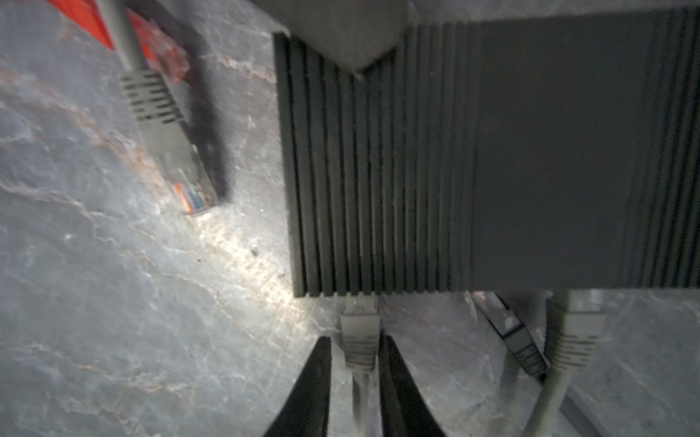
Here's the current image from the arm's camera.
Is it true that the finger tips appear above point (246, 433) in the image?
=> Yes.
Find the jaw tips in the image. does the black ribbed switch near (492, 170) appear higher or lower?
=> In the image, the black ribbed switch near (492, 170) appears higher than the jaw tips.
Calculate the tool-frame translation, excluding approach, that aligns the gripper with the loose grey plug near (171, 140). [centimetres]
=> The gripper should go 6 centimetres to the left and 7 centimetres up.
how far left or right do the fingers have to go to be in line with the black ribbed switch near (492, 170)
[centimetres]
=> 4 centimetres to the right or so.
